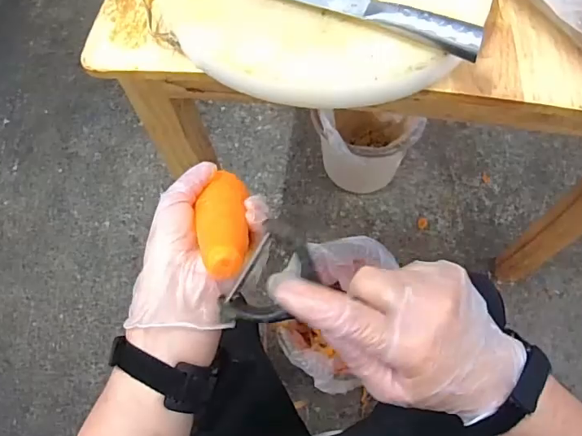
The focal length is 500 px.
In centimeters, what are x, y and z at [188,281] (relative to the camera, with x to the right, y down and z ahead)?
(-6.8, 4.3, 32.9)

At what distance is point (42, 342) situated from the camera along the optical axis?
106.8 centimetres

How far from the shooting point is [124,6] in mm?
519

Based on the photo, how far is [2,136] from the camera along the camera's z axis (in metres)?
1.267

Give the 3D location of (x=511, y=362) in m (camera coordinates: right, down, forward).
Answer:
(0.142, 0.095, 0.291)

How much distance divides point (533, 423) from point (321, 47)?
35.4 centimetres

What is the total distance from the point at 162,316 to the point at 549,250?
0.846 meters

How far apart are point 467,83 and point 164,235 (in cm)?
32.2

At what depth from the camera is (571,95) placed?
0.453m

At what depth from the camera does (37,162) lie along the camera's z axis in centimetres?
125.3

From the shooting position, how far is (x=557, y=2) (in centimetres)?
40.7

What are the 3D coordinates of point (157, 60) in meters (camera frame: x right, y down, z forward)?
(-0.137, -0.161, 0.483)

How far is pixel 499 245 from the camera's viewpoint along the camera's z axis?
3.947 feet

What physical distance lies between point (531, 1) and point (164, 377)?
534mm

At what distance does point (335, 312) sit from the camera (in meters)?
0.258

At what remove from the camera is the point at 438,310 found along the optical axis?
26.5 cm
